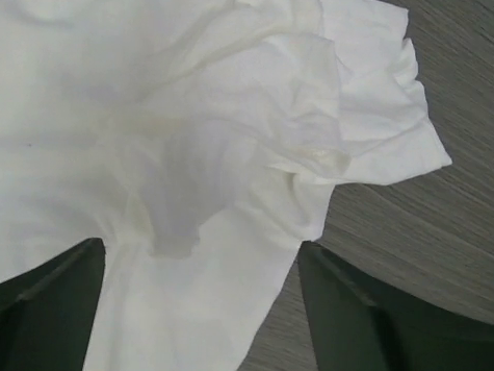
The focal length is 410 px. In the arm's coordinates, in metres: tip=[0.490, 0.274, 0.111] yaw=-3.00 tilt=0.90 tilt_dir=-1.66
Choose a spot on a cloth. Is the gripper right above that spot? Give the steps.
Cloth: at (170, 105)
Going straight down, the gripper lands at: (163, 233)
Offset right in the picture ≈ 0.003 m
Offset up in the picture ≈ 0.069 m
Picture right, in the arm's axes = (cos(yaw), sin(yaw)) = (cos(-3.00), sin(-3.00)) = (-0.990, -0.141)
Picture up, in the arm's axes = (-sin(yaw), cos(yaw)) = (0.141, -0.990)
Move = offset right × picture right + offset up × picture up = 0.003 × (-0.990, -0.141) + 0.069 × (0.141, -0.990) = (0.007, -0.069) m
Target = tip + move = (0.490, 0.274) + (0.007, -0.069) = (0.497, 0.205) m
Distance to move = √(0.007² + (-0.069)²) = 0.069 m
Lined up (within 0.02 m)? 0.069 ≥ 0.02, so no
